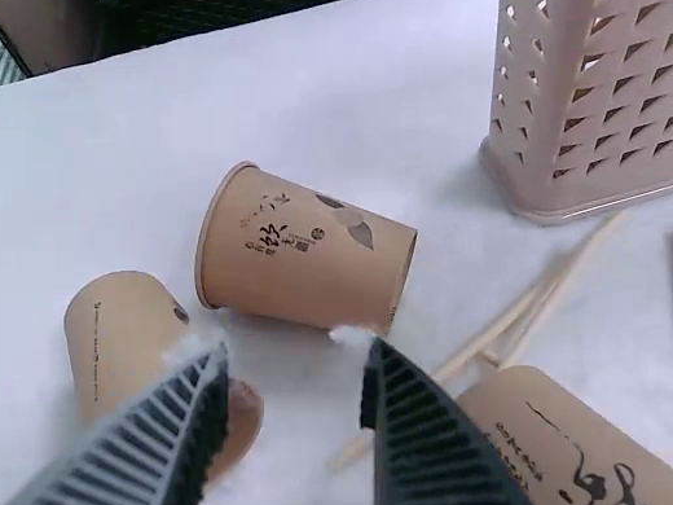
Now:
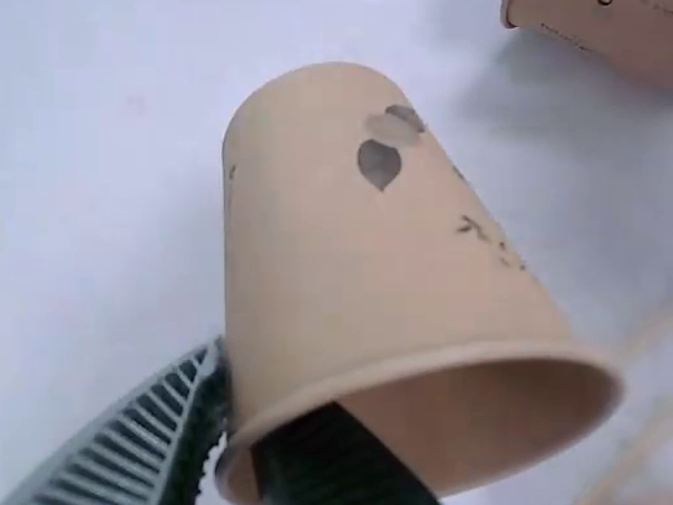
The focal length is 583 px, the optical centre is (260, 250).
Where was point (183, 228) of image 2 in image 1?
[9, 325]
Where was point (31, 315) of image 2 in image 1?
out of view
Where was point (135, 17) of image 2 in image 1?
[8, 149]
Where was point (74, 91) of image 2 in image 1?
out of view
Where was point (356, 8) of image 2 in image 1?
[197, 156]
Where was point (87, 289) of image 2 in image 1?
out of view
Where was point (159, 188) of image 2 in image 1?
out of view
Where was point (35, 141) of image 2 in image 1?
out of view
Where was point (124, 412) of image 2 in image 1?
on the gripper
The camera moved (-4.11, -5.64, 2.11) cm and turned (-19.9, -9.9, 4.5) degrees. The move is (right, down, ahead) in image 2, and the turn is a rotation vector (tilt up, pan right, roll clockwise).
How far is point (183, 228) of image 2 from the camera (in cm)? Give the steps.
Match in image 1: (9, 325)
Lens distortion: small
With the camera's turn undone = (9, 325) rotated by (19.9, 9.9, -4.5) degrees = (118, 136)
Shift in y = 136 − 228 = -92 px
Pixels from centre = 136 − 250 = -114 px
Depth = (focal length × move down − pixels from centre × move ahead) / shift = (583 × (-5.64) − (-114) × 2.11) / (-92) = (-3288.12 − (-240.54)) / (-92) = -3047.58 / (-92) = 33.1 cm
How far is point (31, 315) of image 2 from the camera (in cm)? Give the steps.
Match in image 1: out of view, so can't triangulate
Depth ≈ 35.5 cm
